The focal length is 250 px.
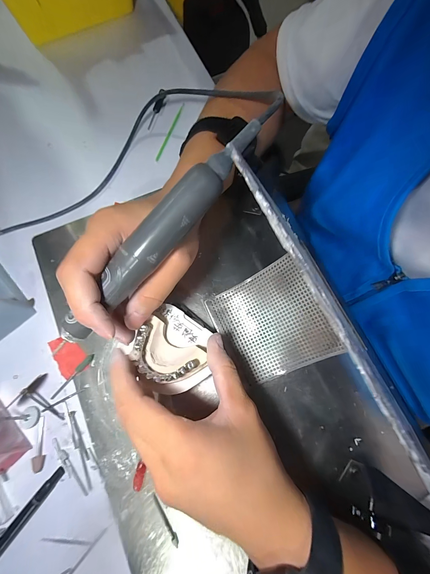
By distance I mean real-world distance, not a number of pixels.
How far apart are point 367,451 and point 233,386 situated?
0.159 meters

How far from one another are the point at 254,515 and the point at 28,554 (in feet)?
0.714

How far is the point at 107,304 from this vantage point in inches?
6.64

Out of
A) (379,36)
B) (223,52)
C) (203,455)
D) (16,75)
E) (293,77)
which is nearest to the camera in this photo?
(203,455)

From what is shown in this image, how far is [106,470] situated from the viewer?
0.760ft

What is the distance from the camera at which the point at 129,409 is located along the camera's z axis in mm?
158

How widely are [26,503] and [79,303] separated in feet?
0.697

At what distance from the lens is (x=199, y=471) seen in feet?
0.472

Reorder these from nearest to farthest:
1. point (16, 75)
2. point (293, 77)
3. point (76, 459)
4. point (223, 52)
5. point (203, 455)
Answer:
point (203, 455) → point (76, 459) → point (293, 77) → point (16, 75) → point (223, 52)

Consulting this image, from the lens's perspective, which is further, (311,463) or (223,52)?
(223,52)

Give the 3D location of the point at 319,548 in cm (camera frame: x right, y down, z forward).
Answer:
(6.1, 15.1, 14.5)

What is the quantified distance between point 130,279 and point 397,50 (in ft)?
0.855

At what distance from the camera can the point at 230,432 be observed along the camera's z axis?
0.545 ft

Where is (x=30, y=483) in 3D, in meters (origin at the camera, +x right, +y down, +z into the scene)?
(-0.166, 0.177, 0.225)

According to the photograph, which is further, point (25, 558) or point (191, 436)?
point (25, 558)

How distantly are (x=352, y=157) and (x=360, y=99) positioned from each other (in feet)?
0.156

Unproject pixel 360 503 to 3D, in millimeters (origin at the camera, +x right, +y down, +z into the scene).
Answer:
(118, 175, 202)

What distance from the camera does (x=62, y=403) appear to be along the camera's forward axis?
0.804 ft

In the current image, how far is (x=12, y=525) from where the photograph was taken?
0.217 metres

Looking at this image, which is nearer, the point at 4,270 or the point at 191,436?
the point at 191,436

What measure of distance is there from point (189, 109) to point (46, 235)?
0.802 ft

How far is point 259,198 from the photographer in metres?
0.120

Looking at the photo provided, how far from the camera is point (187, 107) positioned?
334 mm
